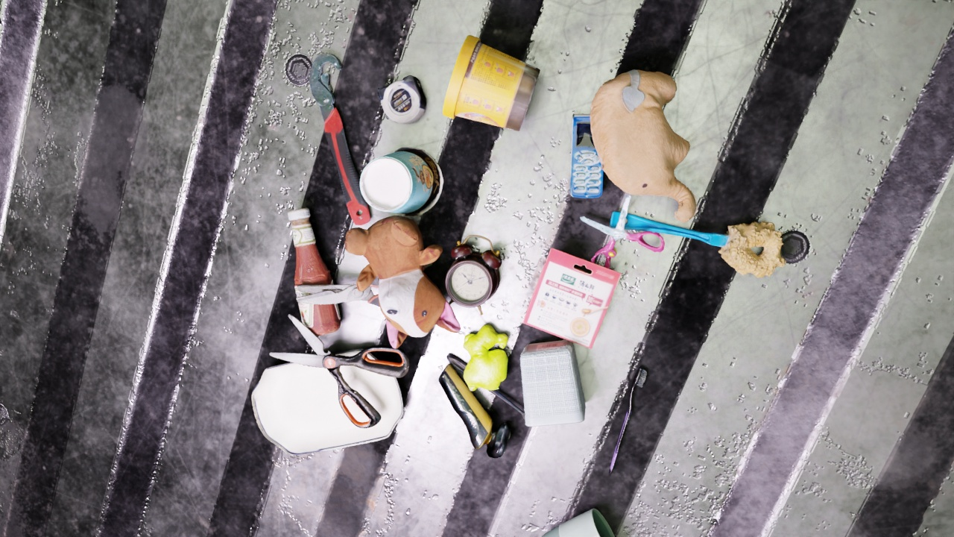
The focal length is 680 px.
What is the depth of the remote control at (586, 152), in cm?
101.7
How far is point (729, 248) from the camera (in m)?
0.982
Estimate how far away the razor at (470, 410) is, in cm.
110.7
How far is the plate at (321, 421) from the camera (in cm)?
115.5
